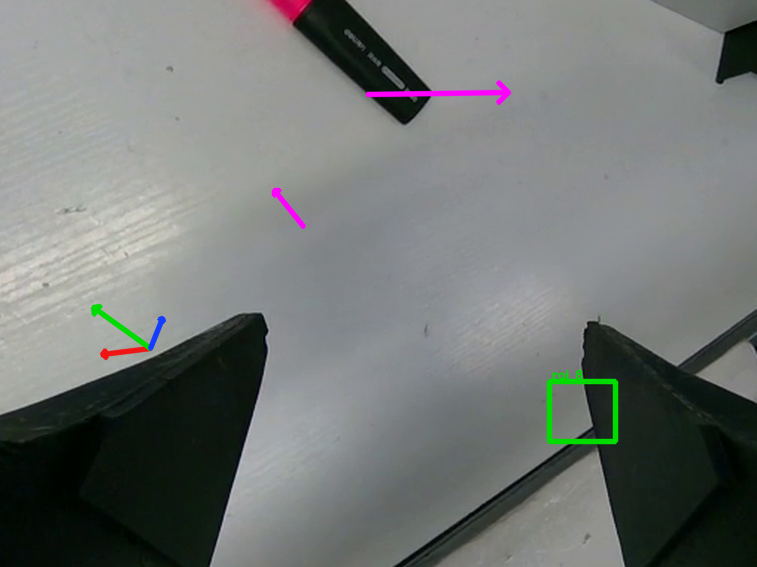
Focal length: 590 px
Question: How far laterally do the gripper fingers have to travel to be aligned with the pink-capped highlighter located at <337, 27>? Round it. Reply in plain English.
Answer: 5 cm to the left, approximately.

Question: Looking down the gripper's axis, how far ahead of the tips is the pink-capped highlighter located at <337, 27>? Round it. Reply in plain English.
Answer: 18 cm forward.

